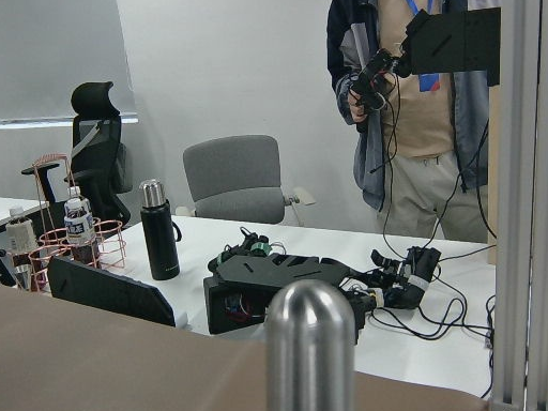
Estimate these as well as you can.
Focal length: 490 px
I'm checking: the point at (382, 148) further than 7.8 feet from the camera? -> nope
How much is the distance from the point at (229, 20) to the point at (452, 212)? -> about 5.5 feet
Based on this photo, what's the distance between the point at (463, 139) and the point at (382, 148)? -> about 0.8 feet
Does the camera see the point at (410, 39) from a shorter distance than the point at (463, 139)? -> yep
